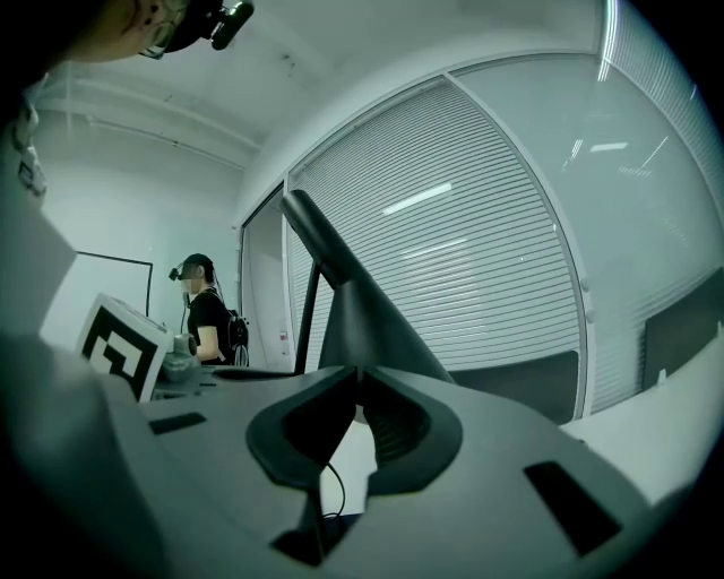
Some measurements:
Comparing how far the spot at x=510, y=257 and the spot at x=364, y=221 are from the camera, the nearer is the spot at x=510, y=257.
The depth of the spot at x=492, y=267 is 43.5 centimeters.
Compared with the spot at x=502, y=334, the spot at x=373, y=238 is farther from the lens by 26.7 centimeters.
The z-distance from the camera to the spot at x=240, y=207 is 161.5 centimeters.
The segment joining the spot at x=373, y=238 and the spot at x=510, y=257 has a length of 48.4 centimeters.
